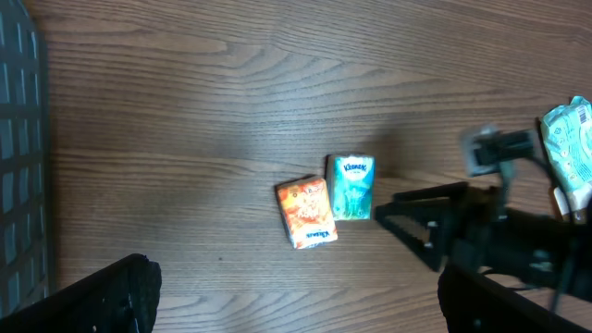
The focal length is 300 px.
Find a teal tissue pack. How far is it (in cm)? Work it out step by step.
Position in the image: (350, 167)
Opposite edges: (350, 155), (350, 219)
Apparent size = 219 - 155 = 64 px
Actual size ≈ 7.3 cm
Depth = focal length * actual size / apparent size = 300 * 7.3 / 64 = 34.2 cm
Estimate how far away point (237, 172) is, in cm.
33.4
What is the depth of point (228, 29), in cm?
30.9
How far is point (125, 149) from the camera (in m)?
0.302
